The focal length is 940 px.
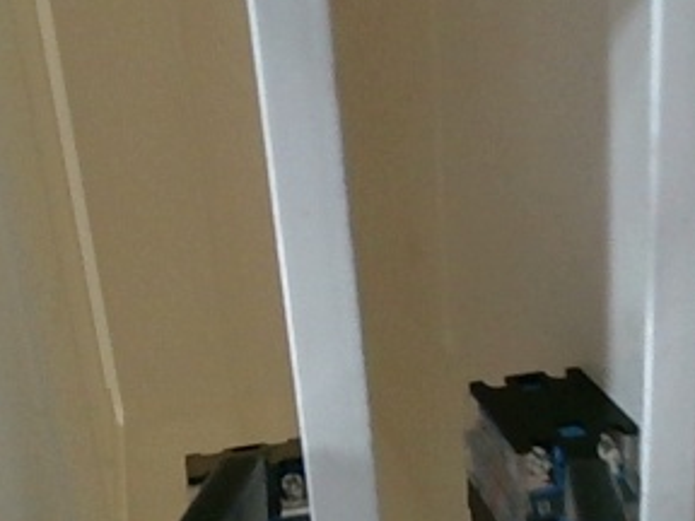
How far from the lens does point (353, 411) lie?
15.6 centimetres

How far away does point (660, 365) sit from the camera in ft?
0.56

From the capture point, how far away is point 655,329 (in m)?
0.17

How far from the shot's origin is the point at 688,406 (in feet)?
0.57

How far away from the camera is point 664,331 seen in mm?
169

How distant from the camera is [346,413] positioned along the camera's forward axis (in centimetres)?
15.6

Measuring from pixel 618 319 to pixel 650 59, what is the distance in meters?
0.06

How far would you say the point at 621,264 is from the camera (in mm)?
181

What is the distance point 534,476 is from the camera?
0.20 meters

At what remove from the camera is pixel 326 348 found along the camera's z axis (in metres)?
0.15

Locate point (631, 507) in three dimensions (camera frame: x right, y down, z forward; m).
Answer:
(0.060, 0.052, 0.196)

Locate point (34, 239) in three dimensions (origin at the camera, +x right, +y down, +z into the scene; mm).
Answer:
(-88, -6, 281)

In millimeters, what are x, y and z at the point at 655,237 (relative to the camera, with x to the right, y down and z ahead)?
(55, -4, 163)
